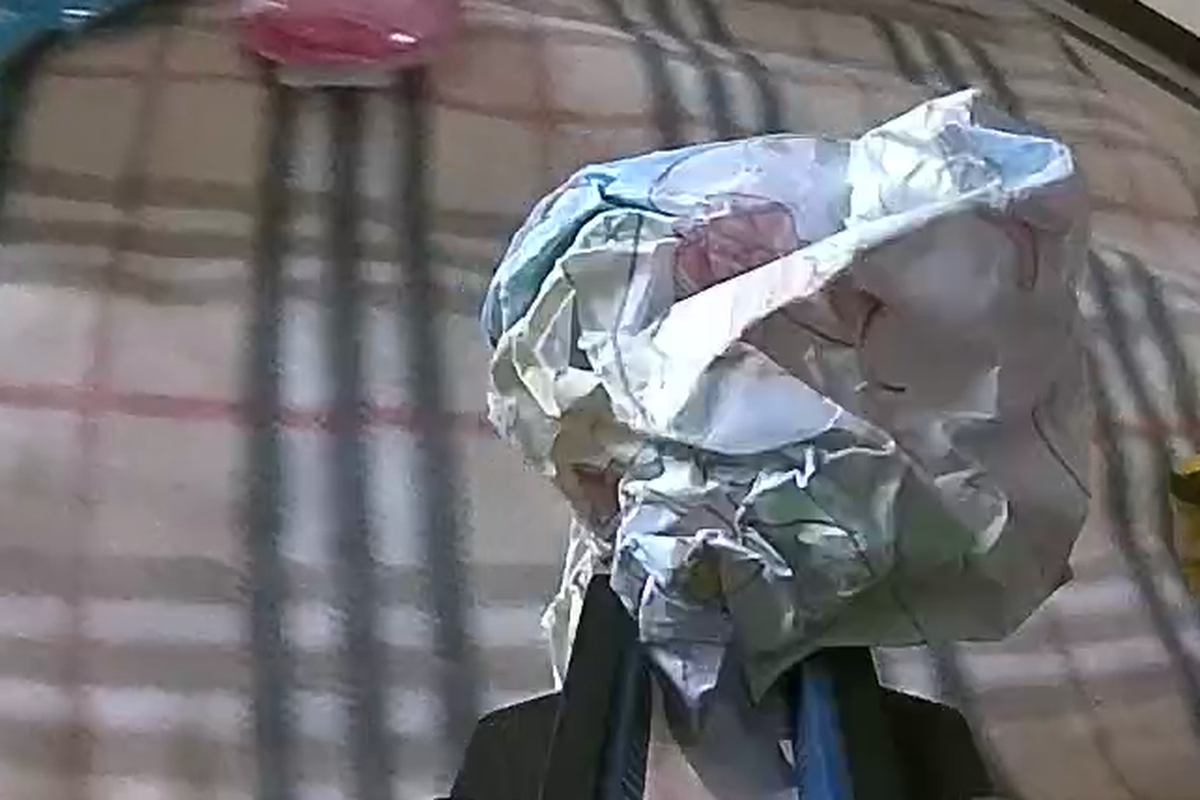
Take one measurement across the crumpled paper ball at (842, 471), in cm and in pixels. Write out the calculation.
Physical span ≈ 5.0 cm
Edge pixels: (572, 524), (1080, 425)
Span in pixels = √((1080 - 572)² + (524 - 425)²) = 518 px
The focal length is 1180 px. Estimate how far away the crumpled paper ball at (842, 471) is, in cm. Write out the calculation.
Depth = focal length × physical span / span in pixels = 1180 × 5.0 / 518 = 11.4 cm
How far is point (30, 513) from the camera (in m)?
0.145
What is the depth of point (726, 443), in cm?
10.2
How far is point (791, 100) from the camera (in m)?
0.268
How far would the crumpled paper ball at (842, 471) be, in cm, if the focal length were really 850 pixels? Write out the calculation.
Depth = focal length × physical span / span in pixels = 850 × 5.0 / 518 = 8.2 cm
